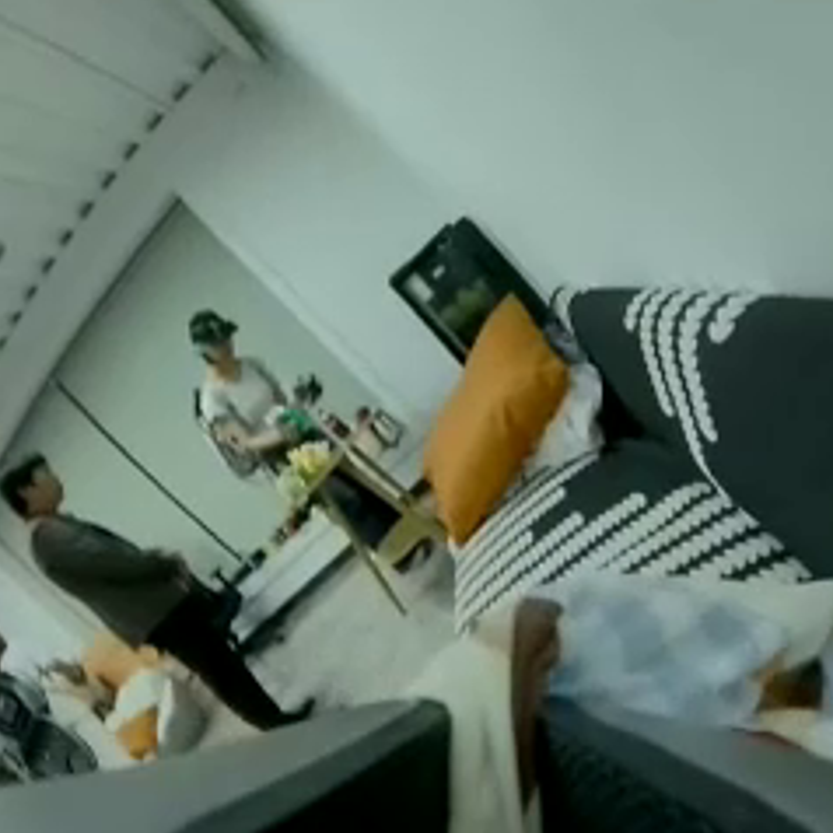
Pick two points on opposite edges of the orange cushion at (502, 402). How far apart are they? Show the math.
True size ~ 45.1 cm
Edges: (444, 520), (538, 332)
Size in the image = sqrt((538 - 444)**2 + (520 - 332)**2) = 210 px
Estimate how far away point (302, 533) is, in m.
3.05
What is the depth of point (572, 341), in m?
1.00
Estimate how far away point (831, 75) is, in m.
0.20
